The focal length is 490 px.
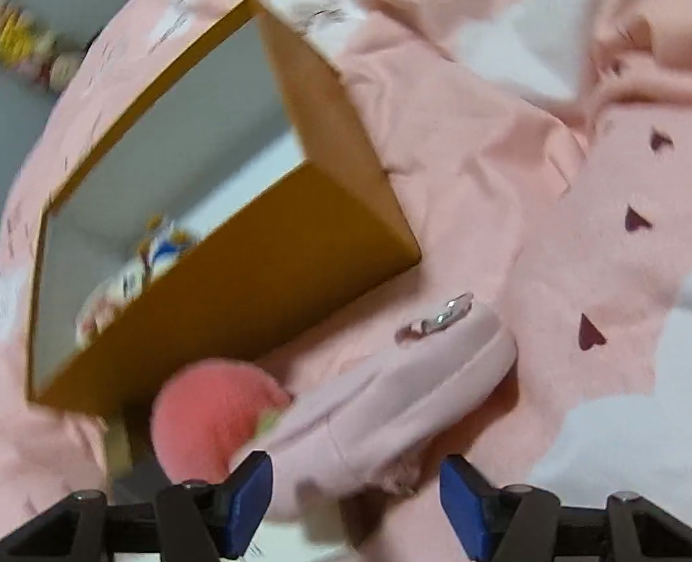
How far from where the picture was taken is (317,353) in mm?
305

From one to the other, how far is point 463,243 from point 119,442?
292 mm

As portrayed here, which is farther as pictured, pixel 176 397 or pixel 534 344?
pixel 176 397

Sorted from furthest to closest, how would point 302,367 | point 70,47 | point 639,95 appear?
point 70,47, point 302,367, point 639,95

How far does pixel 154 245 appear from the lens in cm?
38.9

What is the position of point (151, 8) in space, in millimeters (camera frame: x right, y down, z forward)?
(-362, -523, 778)

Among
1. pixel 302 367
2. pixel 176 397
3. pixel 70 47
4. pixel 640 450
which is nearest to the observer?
pixel 640 450

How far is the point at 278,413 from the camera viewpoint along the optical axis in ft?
0.78

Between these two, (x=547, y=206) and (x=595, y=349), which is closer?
(x=595, y=349)

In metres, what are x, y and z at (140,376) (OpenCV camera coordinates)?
(-0.147, 0.065, 0.325)

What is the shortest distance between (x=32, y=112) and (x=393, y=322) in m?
2.24

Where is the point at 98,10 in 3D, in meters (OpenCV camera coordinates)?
(-1.096, -1.253, 1.774)

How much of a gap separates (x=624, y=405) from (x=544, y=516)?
0.209ft

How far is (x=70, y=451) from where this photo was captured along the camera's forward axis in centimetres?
39.2

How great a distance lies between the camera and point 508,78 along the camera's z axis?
301 millimetres

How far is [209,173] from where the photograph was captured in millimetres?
461

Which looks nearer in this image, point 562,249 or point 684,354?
point 684,354

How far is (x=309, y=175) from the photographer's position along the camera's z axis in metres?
0.22

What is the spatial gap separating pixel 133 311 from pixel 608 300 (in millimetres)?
241

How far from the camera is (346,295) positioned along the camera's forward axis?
30.4cm

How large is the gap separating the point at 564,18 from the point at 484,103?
0.08 meters

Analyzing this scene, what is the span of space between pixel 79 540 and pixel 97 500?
17 mm

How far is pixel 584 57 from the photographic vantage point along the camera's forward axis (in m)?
0.26
